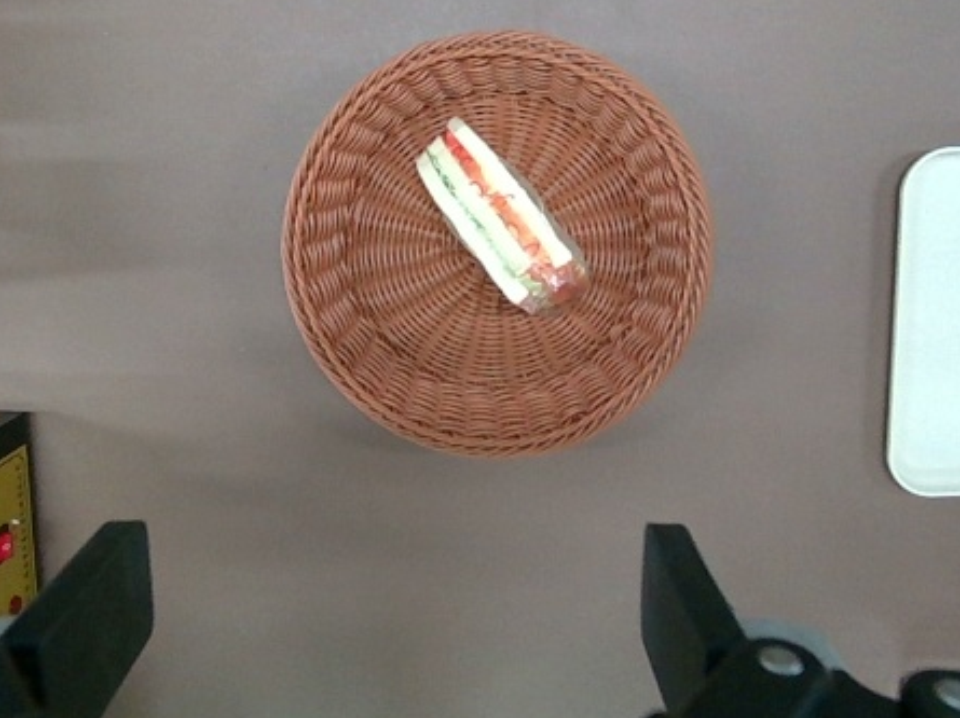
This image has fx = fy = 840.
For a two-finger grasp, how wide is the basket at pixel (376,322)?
29.2 centimetres
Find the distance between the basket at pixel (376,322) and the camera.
62.2 centimetres
